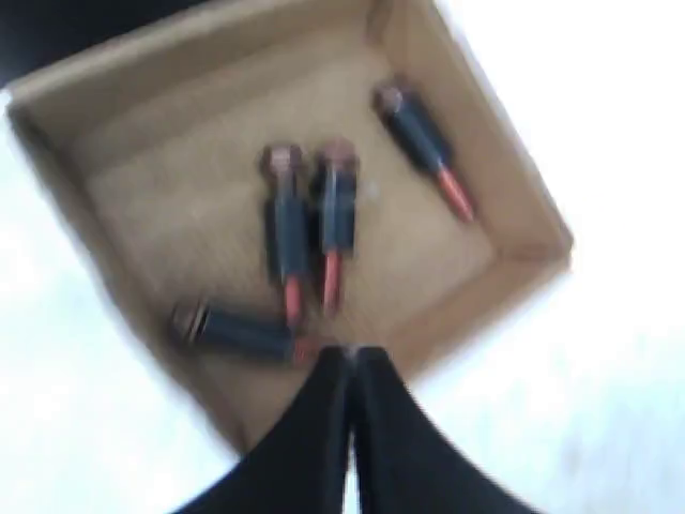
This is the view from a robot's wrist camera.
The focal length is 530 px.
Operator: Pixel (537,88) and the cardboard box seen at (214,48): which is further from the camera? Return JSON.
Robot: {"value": "pixel (537,88)"}
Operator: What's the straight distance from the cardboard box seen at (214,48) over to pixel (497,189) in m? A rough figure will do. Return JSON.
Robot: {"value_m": 0.13}
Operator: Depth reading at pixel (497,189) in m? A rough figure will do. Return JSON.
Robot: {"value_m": 0.24}
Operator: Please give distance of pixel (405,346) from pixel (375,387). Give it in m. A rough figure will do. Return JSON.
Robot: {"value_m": 0.12}
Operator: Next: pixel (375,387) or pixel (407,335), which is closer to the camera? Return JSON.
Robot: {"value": "pixel (375,387)"}
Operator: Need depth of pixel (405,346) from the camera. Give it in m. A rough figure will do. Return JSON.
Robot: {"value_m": 0.21}
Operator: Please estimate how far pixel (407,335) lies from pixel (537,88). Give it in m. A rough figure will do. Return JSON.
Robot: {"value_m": 0.15}
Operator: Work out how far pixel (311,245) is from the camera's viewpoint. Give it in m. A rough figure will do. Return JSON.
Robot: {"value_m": 0.22}
